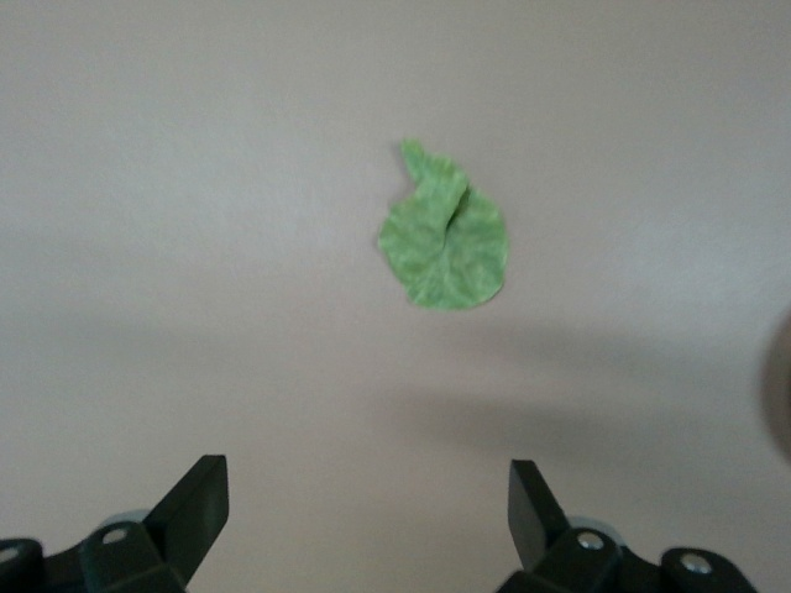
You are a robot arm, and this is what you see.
**Question:** From this photo, how wide is the leaf at (443, 241), in m?
**Answer:** 0.104

**Question:** How far back from the lens is the leaf at (443, 241), in m?
**Answer:** 0.411

